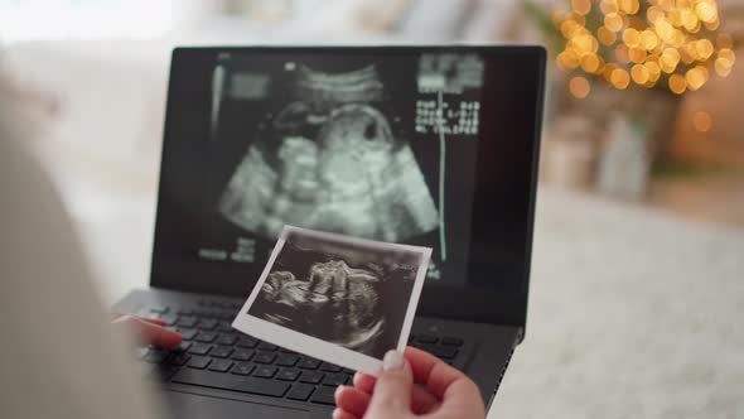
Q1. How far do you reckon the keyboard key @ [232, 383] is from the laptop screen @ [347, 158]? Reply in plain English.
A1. Straight-line distance, the keyboard key @ [232, 383] to the laptop screen @ [347, 158]: 26.5 cm.

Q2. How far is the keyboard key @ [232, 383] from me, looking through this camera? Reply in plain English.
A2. Seen from the camera, the keyboard key @ [232, 383] lies at a depth of 99.1 cm.

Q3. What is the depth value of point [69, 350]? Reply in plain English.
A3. Point [69, 350] sits 66.1 cm from the camera.

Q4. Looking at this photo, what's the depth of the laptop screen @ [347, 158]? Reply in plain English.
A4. The laptop screen @ [347, 158] has a depth from the camera of 114.8 cm.

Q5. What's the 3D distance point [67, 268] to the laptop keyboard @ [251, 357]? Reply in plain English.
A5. Point [67, 268] and the laptop keyboard @ [251, 357] sit about 38.5 cm from each other.

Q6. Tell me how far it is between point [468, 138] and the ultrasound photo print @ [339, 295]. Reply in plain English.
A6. Measured in 3D, the distance from point [468, 138] to the ultrasound photo print @ [339, 295] is 25.7 cm.

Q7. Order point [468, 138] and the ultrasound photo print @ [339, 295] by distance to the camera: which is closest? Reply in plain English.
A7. In the comparison between point [468, 138] and the ultrasound photo print @ [339, 295], the closer to the camera is the ultrasound photo print @ [339, 295].

